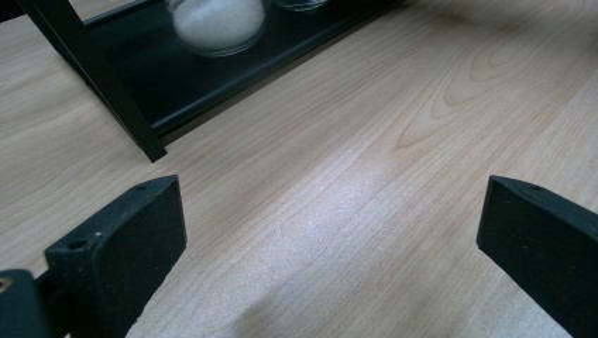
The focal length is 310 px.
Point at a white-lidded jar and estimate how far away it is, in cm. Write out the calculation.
Pixel: (219, 24)
Endpoints: (175, 28), (261, 28)
Size in the image = 261 - 175 = 86 px
Physical size ~ 5.8 cm
Depth = focal length * physical size / size in the image = 310 * 5.8 / 86 = 20.9 cm
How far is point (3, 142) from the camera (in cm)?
19.9
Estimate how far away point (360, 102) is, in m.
0.184
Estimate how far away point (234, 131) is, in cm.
18.1
